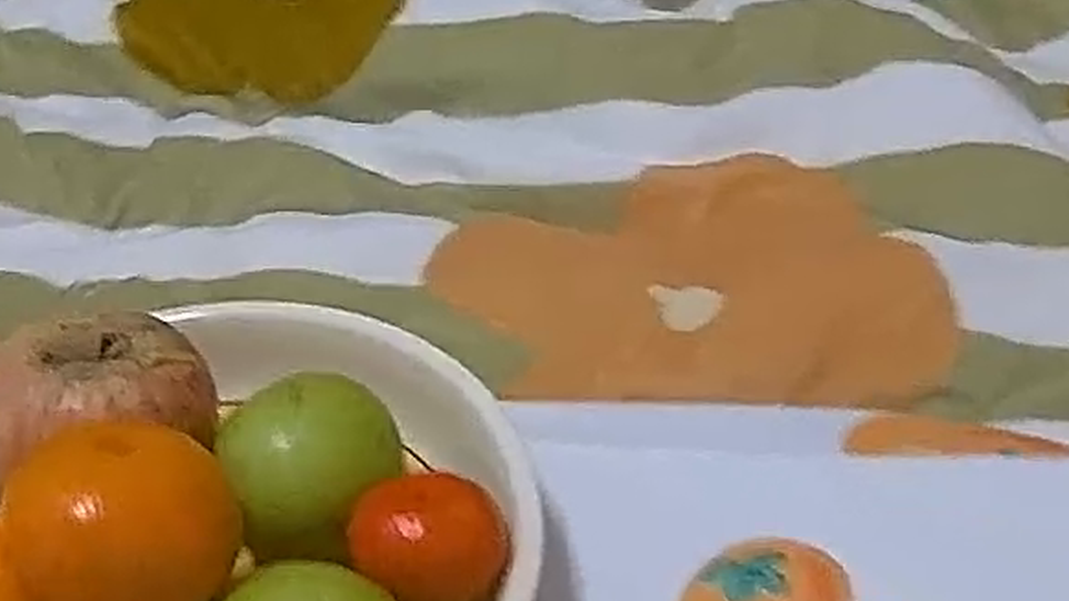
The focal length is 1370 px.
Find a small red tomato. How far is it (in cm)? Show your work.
Pixel: (425, 532)
Endpoints: (367, 489), (492, 585)
Apparent span = sqrt((492 - 367)^2 + (585 - 489)^2) = 158 px
Actual span ≈ 3.9 cm
Depth = focal length * actual span / apparent span = 1370 * 3.9 / 158 = 33.8 cm
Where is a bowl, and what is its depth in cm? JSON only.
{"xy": [445, 416], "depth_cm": 39.1}
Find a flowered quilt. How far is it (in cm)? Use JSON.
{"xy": [904, 109], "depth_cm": 77.4}
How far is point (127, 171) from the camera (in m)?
0.897
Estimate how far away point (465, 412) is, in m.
0.384
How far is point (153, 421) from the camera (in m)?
0.355
